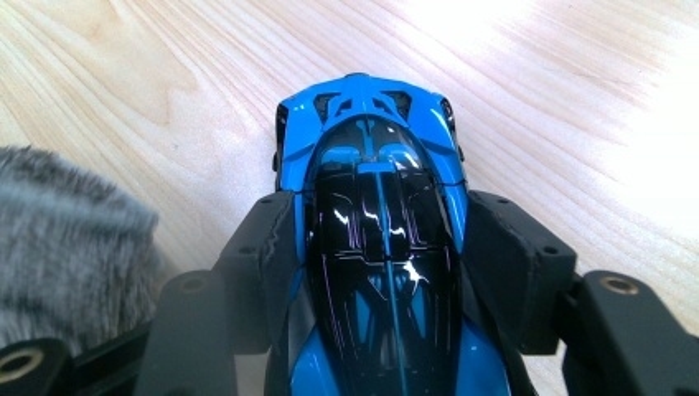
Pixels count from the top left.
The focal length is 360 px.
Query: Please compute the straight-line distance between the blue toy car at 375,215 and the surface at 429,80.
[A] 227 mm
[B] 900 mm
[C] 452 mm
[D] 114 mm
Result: [D] 114 mm
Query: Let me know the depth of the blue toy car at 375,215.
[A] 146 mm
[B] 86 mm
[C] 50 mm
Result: [B] 86 mm
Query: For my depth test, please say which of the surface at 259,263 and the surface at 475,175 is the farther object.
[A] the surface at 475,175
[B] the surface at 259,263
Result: [A] the surface at 475,175
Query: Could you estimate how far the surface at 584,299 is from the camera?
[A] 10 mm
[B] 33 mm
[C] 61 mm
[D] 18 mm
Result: [C] 61 mm
